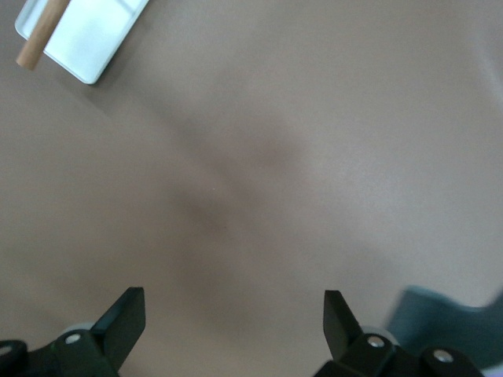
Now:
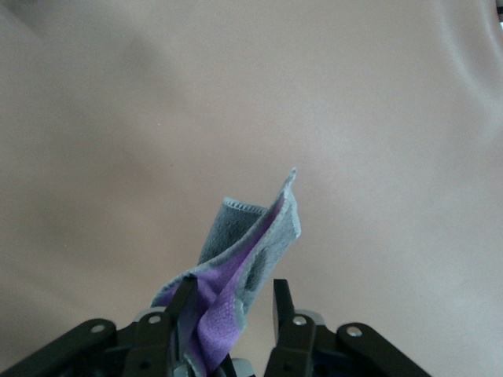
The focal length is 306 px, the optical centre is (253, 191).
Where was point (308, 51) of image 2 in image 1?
[358, 113]
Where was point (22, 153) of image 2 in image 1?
[89, 221]
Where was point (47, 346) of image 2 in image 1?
on the gripper
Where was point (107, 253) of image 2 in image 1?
[161, 315]
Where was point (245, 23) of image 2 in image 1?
[296, 92]
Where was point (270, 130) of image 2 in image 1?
[323, 189]
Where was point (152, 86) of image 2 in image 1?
[209, 153]
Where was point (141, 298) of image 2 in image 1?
[193, 361]
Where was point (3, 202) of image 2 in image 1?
[69, 266]
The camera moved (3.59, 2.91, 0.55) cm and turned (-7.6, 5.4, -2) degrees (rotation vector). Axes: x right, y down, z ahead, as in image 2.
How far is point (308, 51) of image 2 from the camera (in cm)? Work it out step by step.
Match in image 1: (358, 113)
Lens distortion: small
With the camera's turn undone = (358, 113) rotated by (7.6, -5.4, 2) degrees = (334, 74)
Shift in x = 334 - 308 = 26 px
Pixels from centre = 334 - 253 = 81 px
Depth = (focal length · move right - pixels from centre · move ahead) / shift = (306 · 3.59 - 81 · 0.55) / 26 = (1098.54 - 44.55) / 26 = 1053.99 / 26 = 40.5 cm
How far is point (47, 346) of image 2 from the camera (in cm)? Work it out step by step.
Match in image 1: it moves with the camera, so can't triangulate
Estimated depth ≈ 9.8 cm
